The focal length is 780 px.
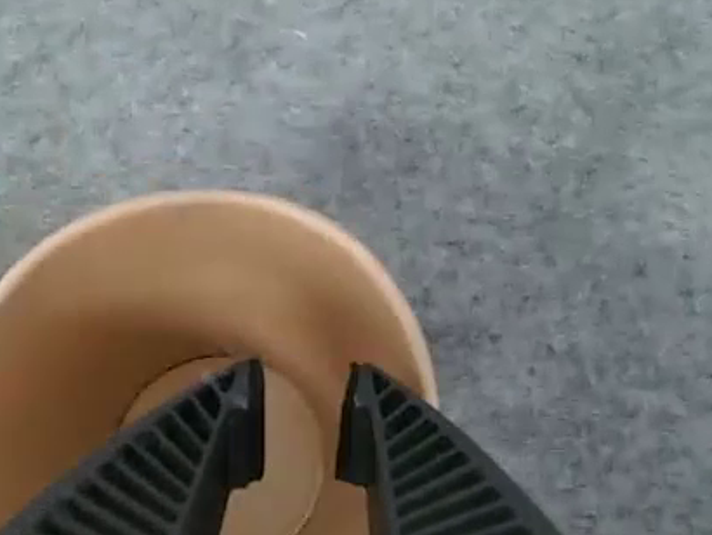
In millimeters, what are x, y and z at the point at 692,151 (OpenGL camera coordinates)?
(94, 33, -226)

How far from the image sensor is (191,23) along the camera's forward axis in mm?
255

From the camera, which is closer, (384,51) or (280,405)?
(280,405)

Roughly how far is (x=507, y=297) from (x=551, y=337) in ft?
0.051

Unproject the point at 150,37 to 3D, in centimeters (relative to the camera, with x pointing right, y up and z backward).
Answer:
(-6.8, 7.6, -25.4)

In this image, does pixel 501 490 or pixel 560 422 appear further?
pixel 560 422

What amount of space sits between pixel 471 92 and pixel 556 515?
12.2 cm

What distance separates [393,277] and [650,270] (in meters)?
0.069

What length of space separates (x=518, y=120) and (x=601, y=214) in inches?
1.46

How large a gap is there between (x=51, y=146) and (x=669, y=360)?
19.0 cm

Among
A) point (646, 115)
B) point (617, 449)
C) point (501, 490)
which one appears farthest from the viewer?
point (646, 115)

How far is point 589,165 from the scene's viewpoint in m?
0.227

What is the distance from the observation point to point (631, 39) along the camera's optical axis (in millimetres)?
240

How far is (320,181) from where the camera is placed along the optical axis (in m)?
0.231

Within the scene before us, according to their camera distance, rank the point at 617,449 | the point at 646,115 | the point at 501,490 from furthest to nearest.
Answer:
1. the point at 646,115
2. the point at 617,449
3. the point at 501,490

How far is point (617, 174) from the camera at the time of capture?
225mm

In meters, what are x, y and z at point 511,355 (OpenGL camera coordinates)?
(0.041, -0.023, -0.210)

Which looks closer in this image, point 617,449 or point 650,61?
point 617,449

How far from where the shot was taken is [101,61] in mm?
252

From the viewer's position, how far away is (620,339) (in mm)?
210

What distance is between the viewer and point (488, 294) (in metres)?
0.216

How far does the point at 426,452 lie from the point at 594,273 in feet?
0.400

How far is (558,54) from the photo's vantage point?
24.0 centimetres
